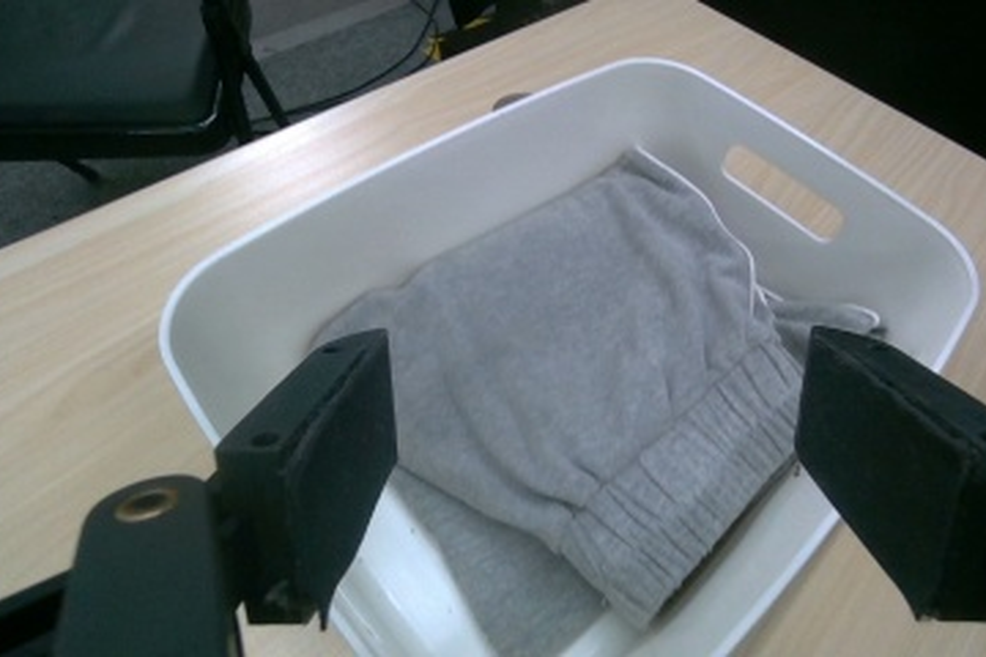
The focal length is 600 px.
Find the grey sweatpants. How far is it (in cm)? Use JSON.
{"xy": [603, 370], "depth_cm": 26.5}
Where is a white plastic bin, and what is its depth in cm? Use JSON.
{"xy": [253, 269], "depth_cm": 21.8}
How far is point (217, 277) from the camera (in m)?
0.207
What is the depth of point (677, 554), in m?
0.212
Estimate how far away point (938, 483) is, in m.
0.068
